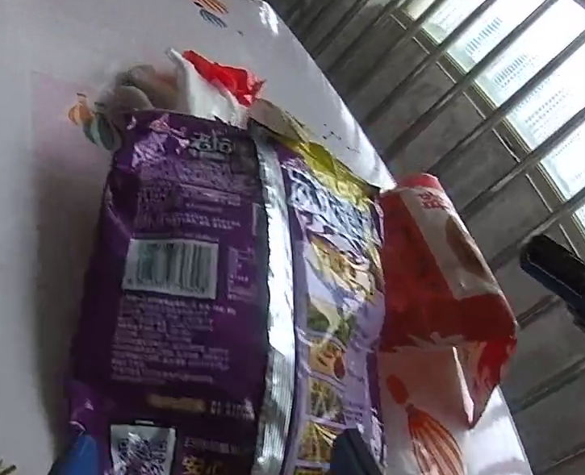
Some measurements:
Q1. Of the spot at (90,335) and the spot at (490,122), which has the smaller depth?
A1. The spot at (90,335).

Q2. How far away does the spot at (415,472) sit from the point where this was shot?
A2. 27.5 centimetres.

Q3. Where along the depth axis is the purple bag at (208,328), counting from the camera?
A3. 17.6 centimetres.

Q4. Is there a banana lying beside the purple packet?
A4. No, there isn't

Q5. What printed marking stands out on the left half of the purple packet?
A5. A pale barcode

Q6. how far away is the spot at (72,468) from the camera in this shot
A6. 8.6 centimetres.

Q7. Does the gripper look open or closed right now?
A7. It looks open, with dark tips showing apart at the bottom edge.

